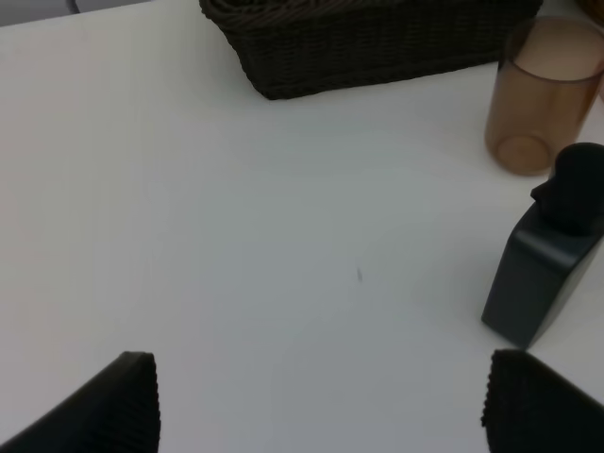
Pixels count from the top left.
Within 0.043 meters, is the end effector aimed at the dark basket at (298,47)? yes
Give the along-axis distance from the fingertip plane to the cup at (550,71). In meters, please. 0.319
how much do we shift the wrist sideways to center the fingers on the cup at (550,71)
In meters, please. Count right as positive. 0.171
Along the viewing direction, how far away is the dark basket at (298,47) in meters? 0.444
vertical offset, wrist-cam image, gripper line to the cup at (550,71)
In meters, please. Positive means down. -0.019
